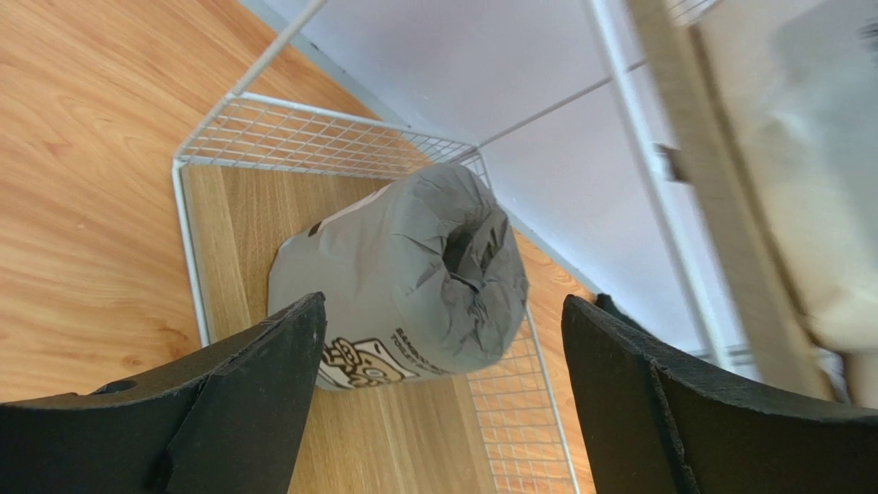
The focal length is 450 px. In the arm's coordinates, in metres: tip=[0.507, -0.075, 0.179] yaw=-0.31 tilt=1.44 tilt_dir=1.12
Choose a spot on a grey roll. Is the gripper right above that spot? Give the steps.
Grey roll: at (409, 258)
Going straight down, the gripper lands at: (443, 307)
Gap right in the image ≈ 0.012 m, after correcting for the viewing angle (in raw pixels, the point is left of the landing spot)
Gap up in the image ≈ 0.035 m
Image right, in the arm's axes = (cos(yaw), sin(yaw)) = (cos(-0.31), sin(-0.31)) = (0.952, -0.305)
Image up, in the arm's axes = (-sin(yaw), cos(yaw)) = (0.305, 0.952)
Move = gap right × image right + gap up × image up = 0.012 × (0.952, -0.305) + 0.035 × (0.305, 0.952) = (0.022, 0.030) m
Goal = tip + move = (0.507, -0.075) + (0.022, 0.030) = (0.529, -0.045) m
Length of the move = √(0.022² + 0.030²) = 0.037 m
Lined up (within 0.02 m)? 0.037 ≥ 0.02, so no
